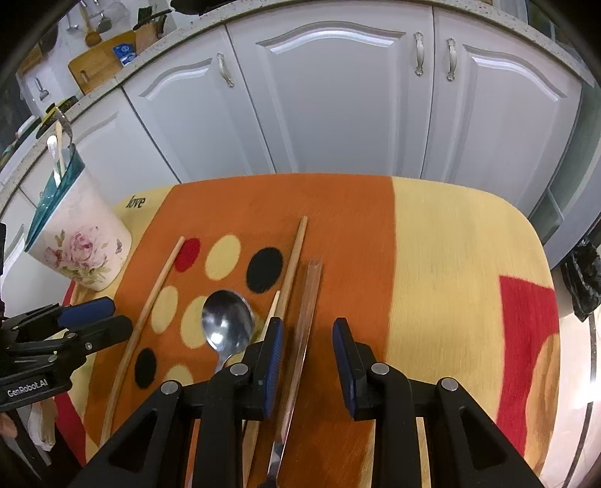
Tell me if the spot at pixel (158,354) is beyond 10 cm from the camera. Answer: yes
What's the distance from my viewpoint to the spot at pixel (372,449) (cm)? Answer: 9.3 cm
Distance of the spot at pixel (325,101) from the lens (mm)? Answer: 445 mm
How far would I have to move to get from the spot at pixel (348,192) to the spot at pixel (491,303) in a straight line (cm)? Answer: 14.3 cm
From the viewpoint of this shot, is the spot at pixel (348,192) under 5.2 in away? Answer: no
